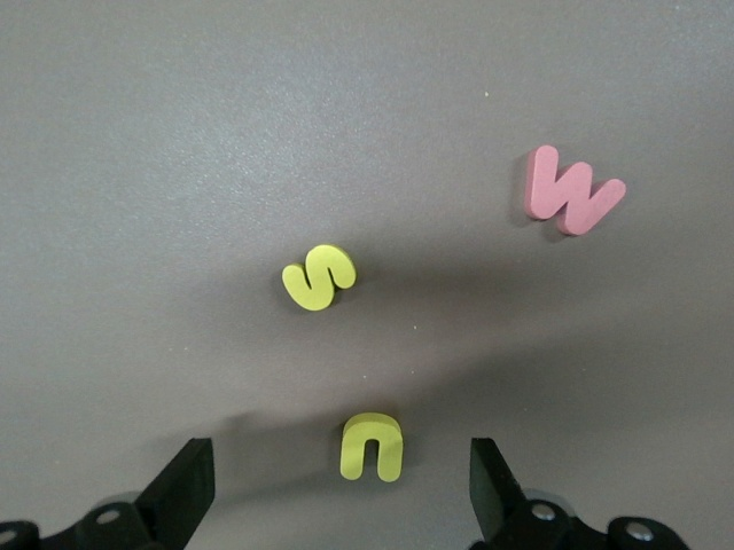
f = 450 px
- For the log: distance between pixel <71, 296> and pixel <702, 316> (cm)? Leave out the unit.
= 24
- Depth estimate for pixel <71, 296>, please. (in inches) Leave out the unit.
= 6
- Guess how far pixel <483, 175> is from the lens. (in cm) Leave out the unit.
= 16
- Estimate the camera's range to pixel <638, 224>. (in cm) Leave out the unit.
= 17
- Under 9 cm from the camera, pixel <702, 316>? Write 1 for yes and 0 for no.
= 0
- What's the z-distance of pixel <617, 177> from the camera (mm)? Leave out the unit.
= 163
